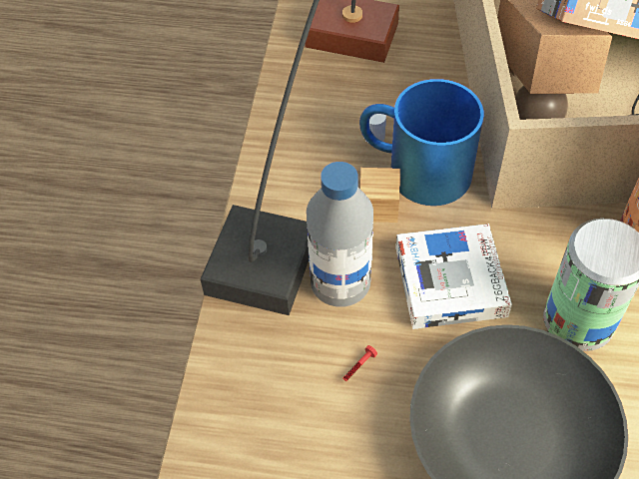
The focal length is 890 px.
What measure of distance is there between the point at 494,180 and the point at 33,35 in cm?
162.0

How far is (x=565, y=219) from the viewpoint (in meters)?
0.881

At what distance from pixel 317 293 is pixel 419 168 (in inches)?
6.17

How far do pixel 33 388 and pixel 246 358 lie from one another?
0.962m

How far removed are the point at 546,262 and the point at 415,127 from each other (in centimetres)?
19.4

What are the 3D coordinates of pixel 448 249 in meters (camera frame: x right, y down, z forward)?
(0.122, 0.010, 0.834)

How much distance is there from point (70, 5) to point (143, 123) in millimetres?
456

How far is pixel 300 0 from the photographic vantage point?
3.527ft

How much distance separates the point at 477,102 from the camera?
846 mm

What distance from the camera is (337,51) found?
3.332 feet

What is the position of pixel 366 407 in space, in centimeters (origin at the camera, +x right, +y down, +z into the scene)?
(4.1, 14.7, 77.2)

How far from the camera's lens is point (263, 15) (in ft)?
7.188

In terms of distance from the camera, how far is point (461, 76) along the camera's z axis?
0.997 m

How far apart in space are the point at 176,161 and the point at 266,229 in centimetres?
113.0

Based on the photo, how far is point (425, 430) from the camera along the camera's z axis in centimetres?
73.4

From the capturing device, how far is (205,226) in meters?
1.831

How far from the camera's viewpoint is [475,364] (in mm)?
774

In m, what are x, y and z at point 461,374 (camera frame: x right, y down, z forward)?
(0.124, 0.118, 0.770)
